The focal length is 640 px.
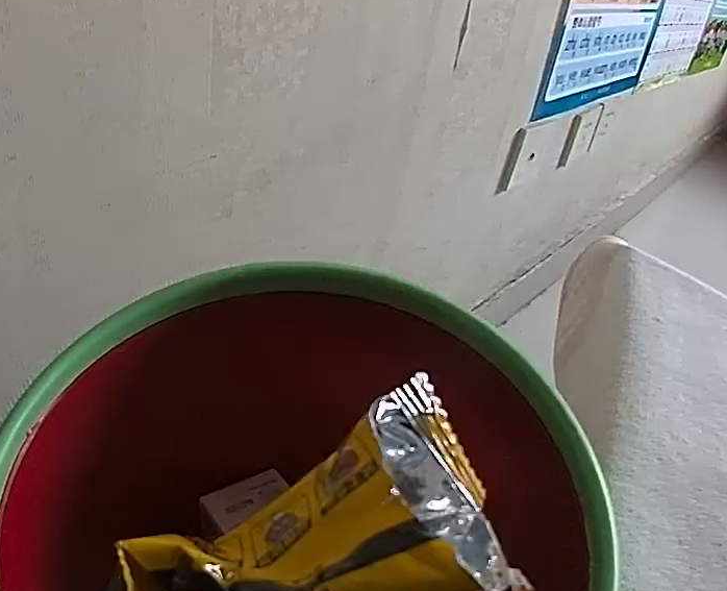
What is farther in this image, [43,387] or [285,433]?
[285,433]

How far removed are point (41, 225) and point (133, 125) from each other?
0.239 ft

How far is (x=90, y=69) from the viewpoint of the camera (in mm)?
280

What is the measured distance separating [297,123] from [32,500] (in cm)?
29.6

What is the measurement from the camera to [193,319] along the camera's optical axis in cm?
28.5

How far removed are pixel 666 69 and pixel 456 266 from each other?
2.218ft

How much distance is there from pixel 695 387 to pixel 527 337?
71.9 centimetres

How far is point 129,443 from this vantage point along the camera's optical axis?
29.1cm

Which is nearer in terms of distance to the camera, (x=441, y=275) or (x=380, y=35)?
(x=380, y=35)

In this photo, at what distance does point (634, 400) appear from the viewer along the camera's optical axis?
0.319m

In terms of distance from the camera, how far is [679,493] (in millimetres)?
279

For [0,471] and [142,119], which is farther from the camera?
[142,119]

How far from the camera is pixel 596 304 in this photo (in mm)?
427

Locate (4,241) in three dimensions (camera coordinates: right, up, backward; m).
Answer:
(-0.181, 0.034, -0.292)

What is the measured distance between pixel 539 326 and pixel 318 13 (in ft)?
2.673

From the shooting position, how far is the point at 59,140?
289 mm

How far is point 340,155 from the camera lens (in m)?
0.478

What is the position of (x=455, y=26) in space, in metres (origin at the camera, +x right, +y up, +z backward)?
(0.082, 0.225, -0.500)

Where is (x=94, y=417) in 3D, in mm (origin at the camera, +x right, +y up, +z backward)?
(-118, -52, -261)

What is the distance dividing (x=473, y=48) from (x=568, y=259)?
2.306 ft

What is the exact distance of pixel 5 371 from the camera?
0.335 meters

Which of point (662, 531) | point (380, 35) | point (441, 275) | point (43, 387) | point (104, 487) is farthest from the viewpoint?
point (441, 275)

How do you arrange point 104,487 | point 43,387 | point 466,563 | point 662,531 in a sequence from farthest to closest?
1. point 104,487
2. point 662,531
3. point 43,387
4. point 466,563
